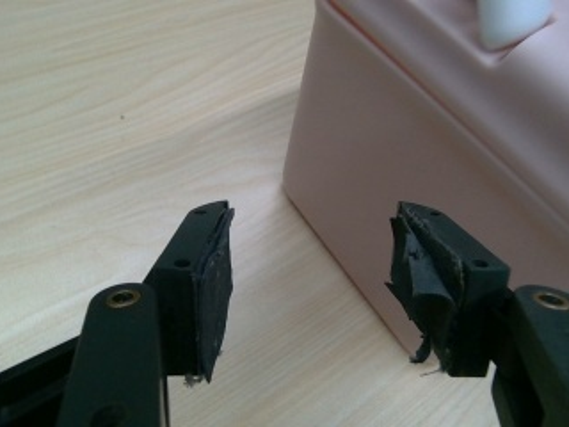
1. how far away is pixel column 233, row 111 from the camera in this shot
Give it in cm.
Depth: 28.1 centimetres.
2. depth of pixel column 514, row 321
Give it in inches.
2.7 inches.
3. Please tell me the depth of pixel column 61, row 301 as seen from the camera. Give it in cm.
I'd estimate 19.4 centimetres.
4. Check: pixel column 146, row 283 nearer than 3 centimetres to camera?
Nope
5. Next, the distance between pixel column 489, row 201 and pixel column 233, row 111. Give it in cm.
It comes to 20.4 centimetres.
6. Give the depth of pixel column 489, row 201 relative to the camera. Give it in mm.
I'd say 118 millimetres.
